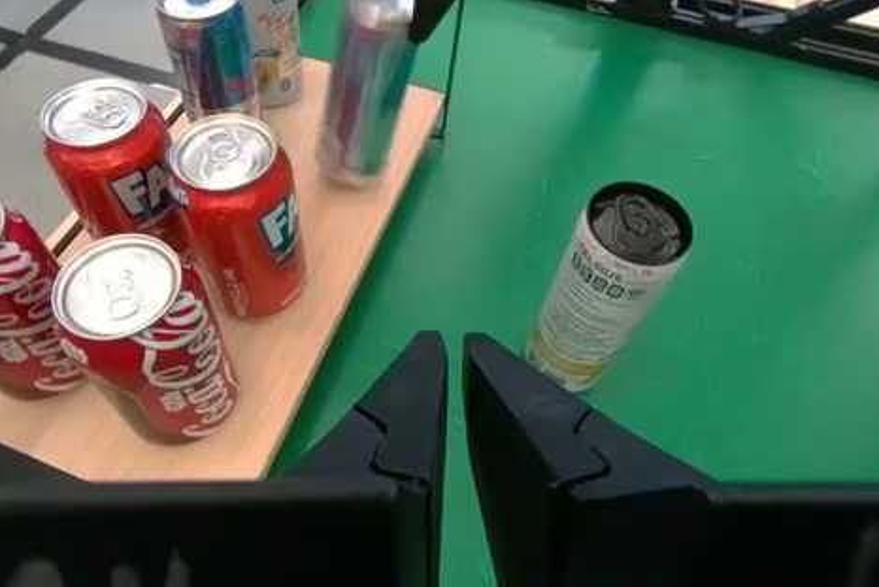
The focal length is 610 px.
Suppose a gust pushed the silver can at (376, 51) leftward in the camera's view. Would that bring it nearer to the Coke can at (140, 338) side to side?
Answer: yes
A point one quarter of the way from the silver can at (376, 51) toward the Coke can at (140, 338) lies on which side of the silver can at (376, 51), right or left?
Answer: left
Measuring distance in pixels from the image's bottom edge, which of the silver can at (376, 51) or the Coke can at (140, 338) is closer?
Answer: the Coke can
